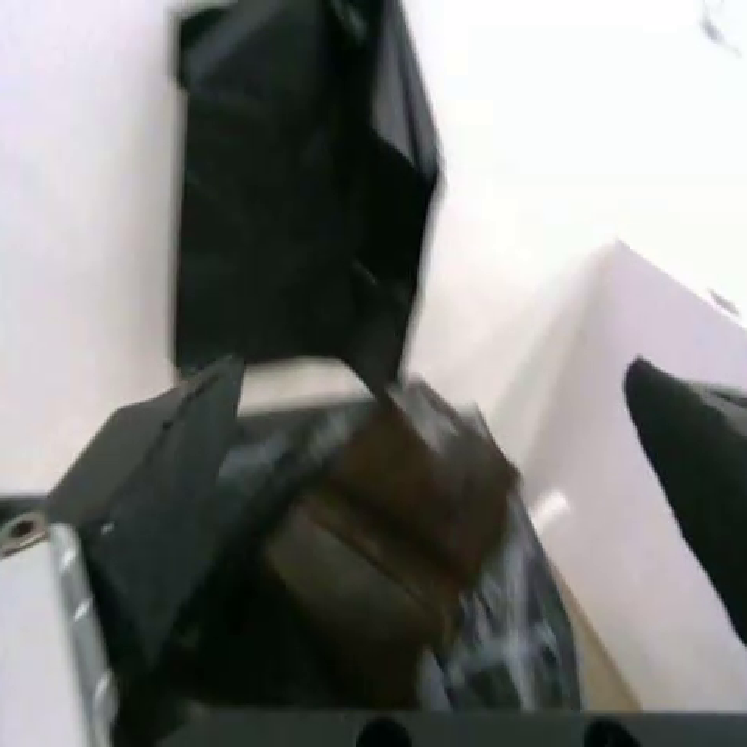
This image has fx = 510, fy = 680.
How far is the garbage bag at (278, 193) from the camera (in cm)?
49.6
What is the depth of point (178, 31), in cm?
43.7
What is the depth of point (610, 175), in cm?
74.0
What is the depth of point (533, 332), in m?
0.81
